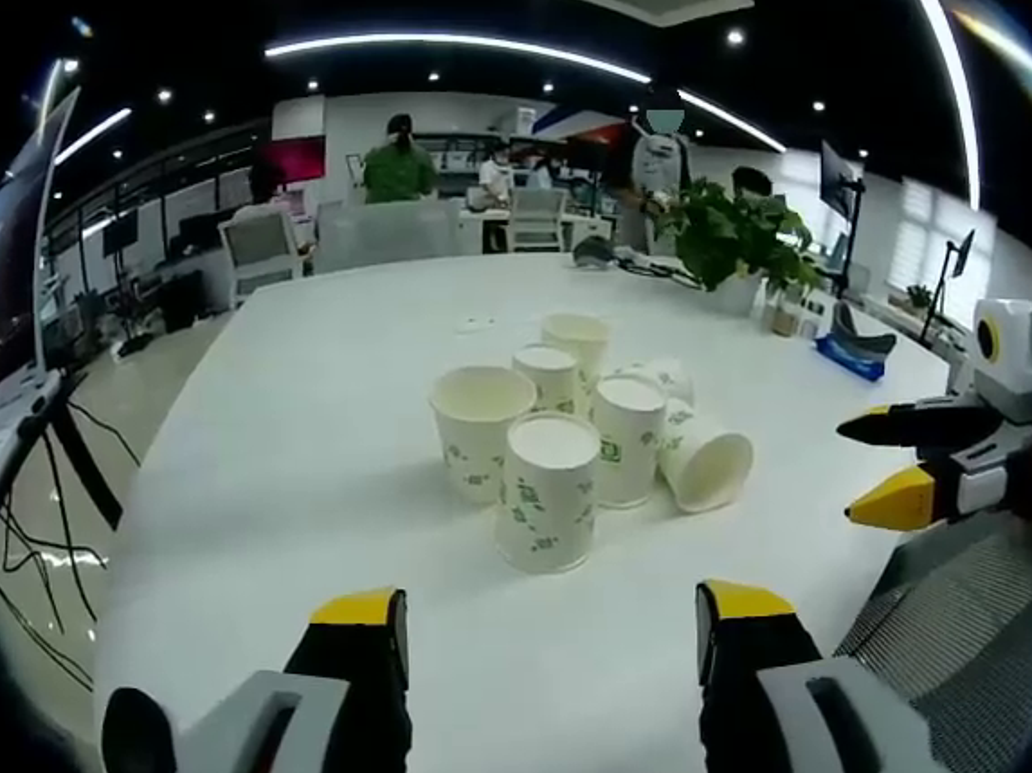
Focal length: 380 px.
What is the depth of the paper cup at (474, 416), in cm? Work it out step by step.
Real size ≈ 8.9 cm
Endpoints: (450, 480), (494, 368)
Size in the image = √((494 - 450)² + (480 - 368)²) = 120 px
Distance from the camera = focal length × real size / size in the image = 380 × 8.9 / 120 = 28.2 cm
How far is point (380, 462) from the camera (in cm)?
30.8
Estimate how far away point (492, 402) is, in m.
0.260
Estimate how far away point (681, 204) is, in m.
0.734
